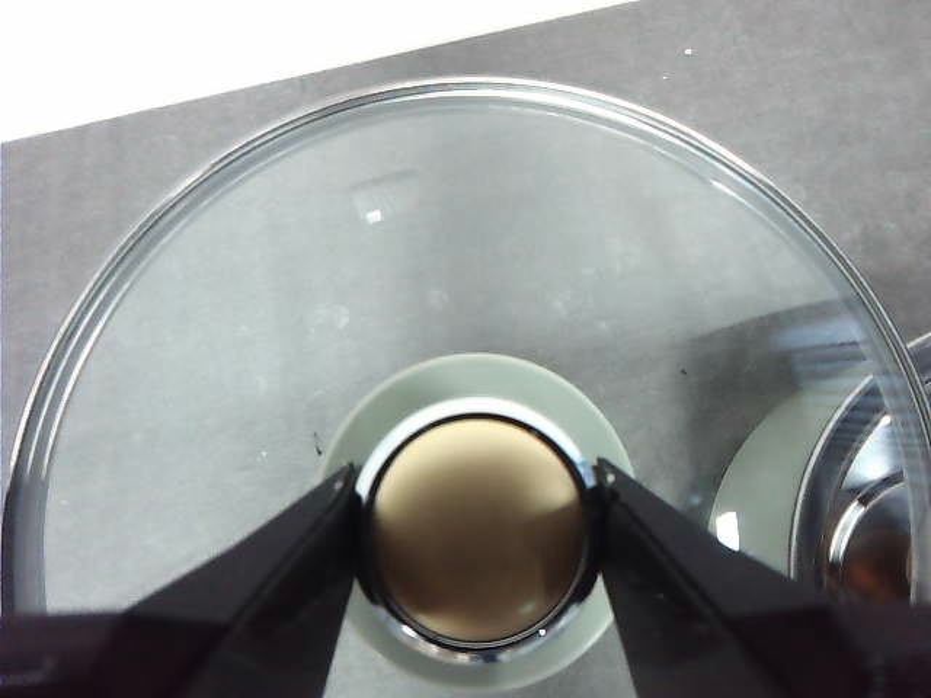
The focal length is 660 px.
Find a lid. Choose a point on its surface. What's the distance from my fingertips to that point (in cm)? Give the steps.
Where the fingertips would meet: pixel (475, 483), depth ~ 13.3 cm
Lid: pixel (554, 226), depth ~ 46.0 cm
Ahead = object depth - fingertip depth = 46.0 - 13.3 = 32.7 cm
Right of the fingertips ~ 5.5 cm
Down from the fingertips ~ -11.3 cm
Straight-line distance = sqrt(ahead**2 + right**2 + down**2) = sqrt(32.7**2 + 5.5**2 + (-11.3)**2) = 35.0 cm
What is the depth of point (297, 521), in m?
0.102
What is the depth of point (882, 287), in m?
0.433
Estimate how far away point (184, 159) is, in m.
0.510
